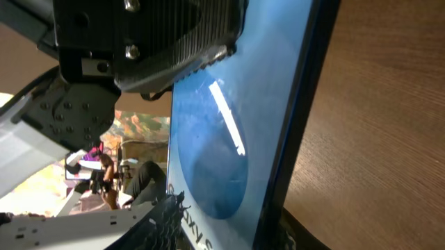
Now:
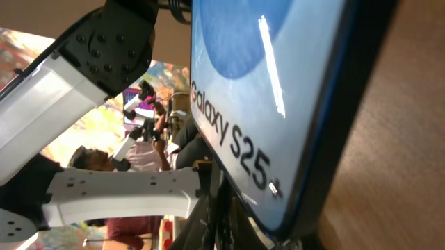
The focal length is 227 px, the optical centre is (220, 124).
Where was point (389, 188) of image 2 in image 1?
[310, 189]
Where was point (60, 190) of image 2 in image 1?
[7, 244]
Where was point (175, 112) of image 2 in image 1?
[125, 160]
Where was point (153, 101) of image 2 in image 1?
[98, 153]
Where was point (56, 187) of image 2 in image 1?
[3, 241]
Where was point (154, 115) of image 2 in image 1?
[101, 167]
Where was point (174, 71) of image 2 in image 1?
[123, 120]
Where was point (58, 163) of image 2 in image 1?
[4, 213]
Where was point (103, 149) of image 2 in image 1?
[39, 212]
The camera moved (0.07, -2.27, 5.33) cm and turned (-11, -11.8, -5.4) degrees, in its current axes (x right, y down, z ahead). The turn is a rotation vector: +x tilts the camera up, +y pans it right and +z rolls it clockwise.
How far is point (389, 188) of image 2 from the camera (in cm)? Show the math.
In image 1: (310, 189)
Lens distortion: small
Corrected for the turn = (310, 189) rotated by (11, 11.8, 5.4) degrees = (359, 159)
Shift in x = 359 − 389 = -30 px
Pixels from centre = 359 − 220 = 139 px
Depth = (focal length × move right − pixels from centre × move ahead) ÷ shift = (227 × 0.07 − 139 × 5.33) ÷ (-30) = (15.89 − 740.87) ÷ (-30) = -724.98 ÷ (-30) = 24.2 cm
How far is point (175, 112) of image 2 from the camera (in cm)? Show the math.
In image 1: (125, 160)
Lens distortion: small
Corrected for the turn = (125, 160) rotated by (11, 11.8, 5.4) degrees = (176, 109)
Shift in y = 109 − 112 = -3 px, too small to triangulate
Estimated depth ≈ 225.5 cm
